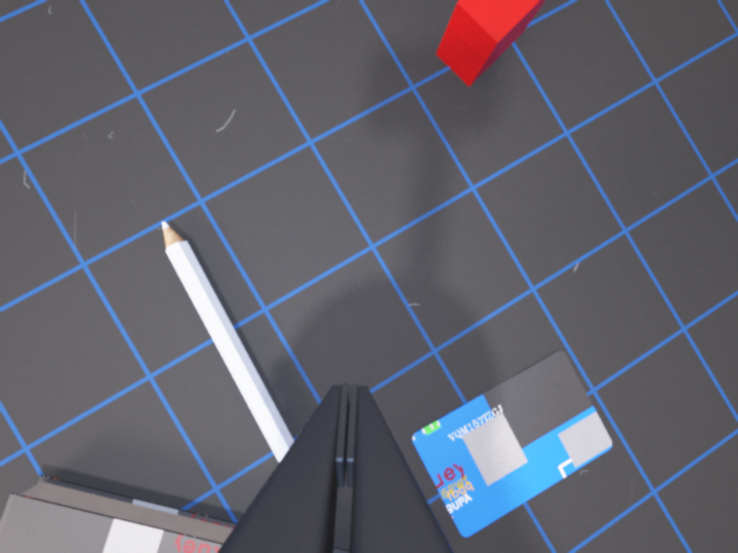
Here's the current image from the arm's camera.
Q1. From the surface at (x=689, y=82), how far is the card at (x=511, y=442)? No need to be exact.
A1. roughly 0.21 metres

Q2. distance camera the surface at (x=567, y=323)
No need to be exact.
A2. roughly 0.19 metres

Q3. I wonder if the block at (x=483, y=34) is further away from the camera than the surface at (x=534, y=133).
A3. no

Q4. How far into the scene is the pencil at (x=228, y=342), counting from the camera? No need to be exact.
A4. roughly 0.17 metres

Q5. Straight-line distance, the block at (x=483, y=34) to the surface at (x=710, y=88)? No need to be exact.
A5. roughly 0.14 metres

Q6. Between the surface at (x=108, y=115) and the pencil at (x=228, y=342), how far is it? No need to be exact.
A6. roughly 0.12 metres

